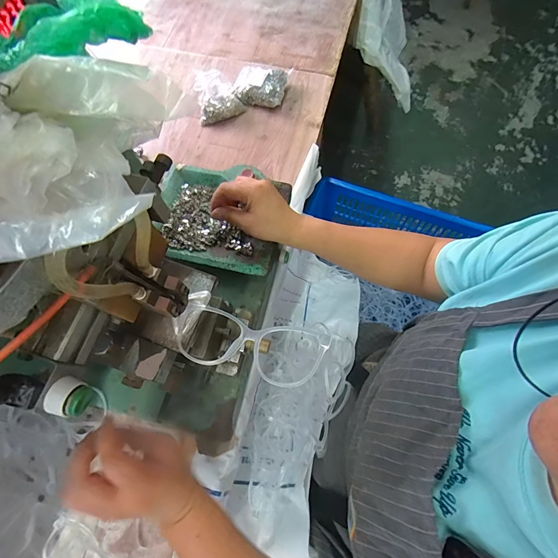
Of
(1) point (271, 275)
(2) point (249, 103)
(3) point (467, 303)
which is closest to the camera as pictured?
(3) point (467, 303)

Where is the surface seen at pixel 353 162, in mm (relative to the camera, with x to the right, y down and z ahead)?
(335, -523, 1486)

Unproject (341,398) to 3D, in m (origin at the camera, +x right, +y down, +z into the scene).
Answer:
(0.096, 0.184, 0.510)

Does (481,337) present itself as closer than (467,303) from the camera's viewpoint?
Yes

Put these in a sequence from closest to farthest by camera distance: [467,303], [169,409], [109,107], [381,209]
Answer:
[109,107] < [467,303] < [169,409] < [381,209]

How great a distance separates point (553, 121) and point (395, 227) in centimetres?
128.3

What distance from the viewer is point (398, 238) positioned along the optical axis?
17.05 inches

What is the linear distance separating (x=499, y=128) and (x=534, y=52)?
619mm

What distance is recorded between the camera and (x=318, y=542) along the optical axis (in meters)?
0.47

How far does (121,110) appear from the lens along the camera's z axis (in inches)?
4.95

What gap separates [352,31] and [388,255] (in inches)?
29.37

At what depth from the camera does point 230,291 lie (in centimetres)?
46.3

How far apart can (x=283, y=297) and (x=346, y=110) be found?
1.03 m

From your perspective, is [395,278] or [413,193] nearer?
[395,278]

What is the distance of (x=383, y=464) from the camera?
27.4 centimetres

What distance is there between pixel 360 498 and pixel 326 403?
0.805 ft

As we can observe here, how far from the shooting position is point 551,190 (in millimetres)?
1386

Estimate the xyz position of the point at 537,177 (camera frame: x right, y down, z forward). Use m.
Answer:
(1.148, -0.451, 1.467)

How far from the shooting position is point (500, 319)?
25.6cm

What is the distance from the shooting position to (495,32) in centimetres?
184.5

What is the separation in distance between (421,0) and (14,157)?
2.62m

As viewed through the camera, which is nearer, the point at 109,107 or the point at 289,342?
the point at 109,107

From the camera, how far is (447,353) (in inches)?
10.66
